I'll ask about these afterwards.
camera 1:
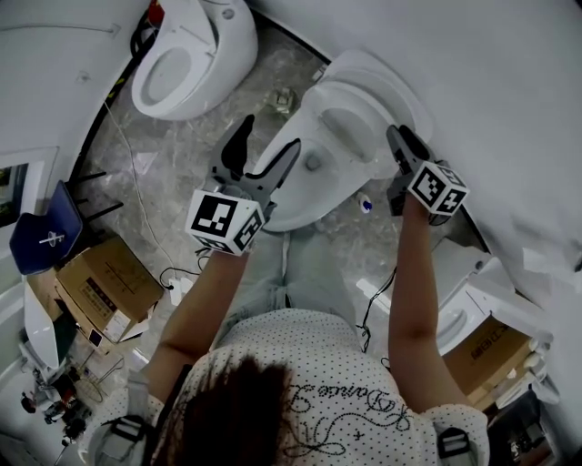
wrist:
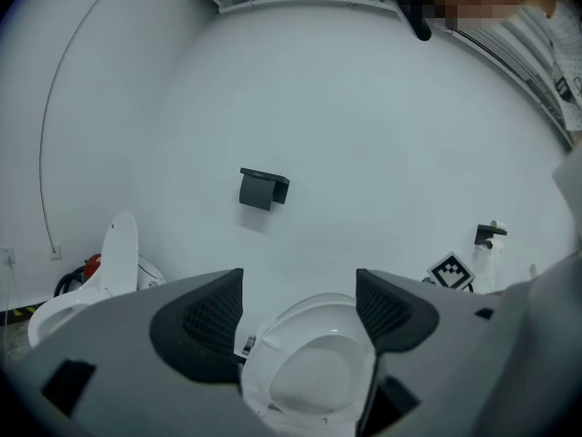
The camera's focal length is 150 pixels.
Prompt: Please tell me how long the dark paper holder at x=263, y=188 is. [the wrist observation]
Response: about 18.1 cm

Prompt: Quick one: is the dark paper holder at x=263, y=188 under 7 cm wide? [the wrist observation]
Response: no

